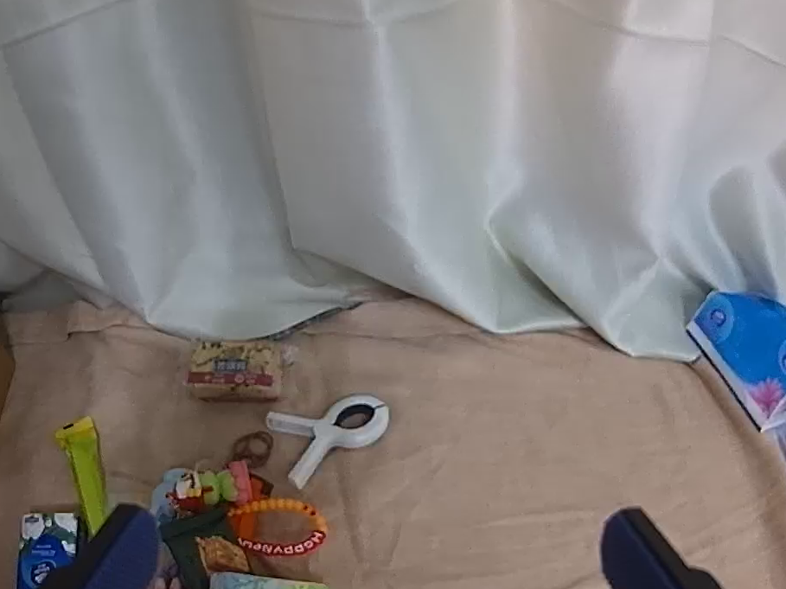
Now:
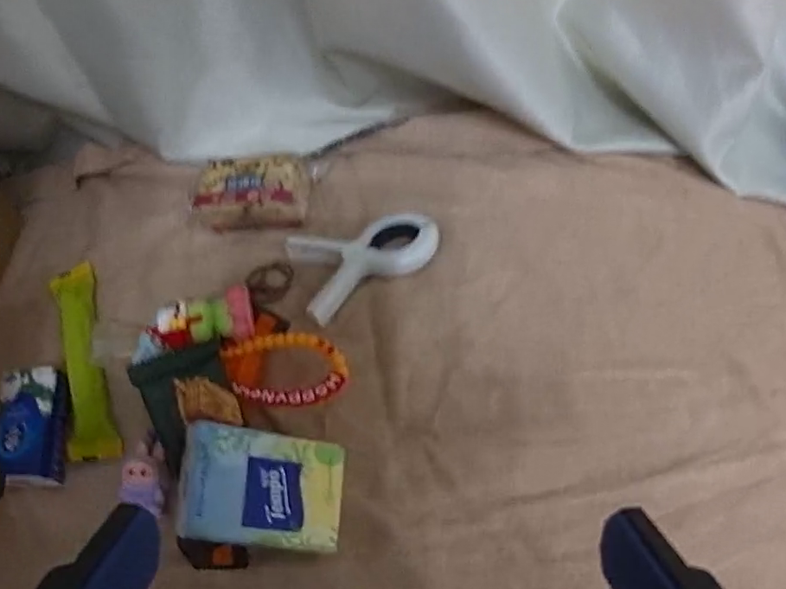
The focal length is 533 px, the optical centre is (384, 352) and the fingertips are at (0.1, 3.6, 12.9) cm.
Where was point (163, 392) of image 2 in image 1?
[188, 548]
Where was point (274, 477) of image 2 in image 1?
out of view
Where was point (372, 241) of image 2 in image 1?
[337, 419]
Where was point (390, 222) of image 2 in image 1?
[350, 402]
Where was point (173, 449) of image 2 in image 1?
out of view
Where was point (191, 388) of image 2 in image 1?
[209, 544]
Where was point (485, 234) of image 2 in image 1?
[424, 412]
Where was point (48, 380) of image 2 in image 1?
[70, 525]
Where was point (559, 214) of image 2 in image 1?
[481, 391]
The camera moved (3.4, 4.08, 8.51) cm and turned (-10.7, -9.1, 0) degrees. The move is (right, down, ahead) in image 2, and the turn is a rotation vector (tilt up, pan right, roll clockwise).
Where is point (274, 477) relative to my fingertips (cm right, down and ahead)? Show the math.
In image 1: out of view, so can't triangulate
Depth ≈ 21.8 cm
Right of the camera ≈ -4.7 cm
Down from the camera ≈ 5.3 cm
Offset = (right, down, depth) - fingertips = (-4.7, 5.3, 21.8) - (0.1, 3.6, 12.9) = (-4.8, 1.7, 8.9) cm
Would closing now pinch that exact spot? no
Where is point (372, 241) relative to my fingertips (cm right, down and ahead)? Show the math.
In image 1: (337, 419)
Lens distortion: small
With the camera's turn undone = (337, 419) rotated by (10.7, 9.1, 0) degrees = (422, 319)
Shift in y = 319 - 241 = 78 px
Pixels from centre = 319 - 352 = -33 px
Depth = (focal length · move down - pixels from centre · move ahead) / shift = (533 · 4.08 - (-33) · 8.51) / 78 = (2174.64 - (-280.83)) / 78 = 2455.47 / 78 = 31.5 cm
Right of the camera = (x - centre x) · depth / focal length = (372 - 384) · 31.5 / 533 = -0.7 cm
Down from the camera = (y - centre y) · depth / focal length = (241 - 352) · 31.5 / 533 = -6.6 cm
Offset = (right, down, depth) - fingertips = (-0.7, -6.6, 31.5) - (0.1, 3.6, 12.9) = (-0.8, -10.2, 18.6) cm
Would closing now pinch that exact spot? no
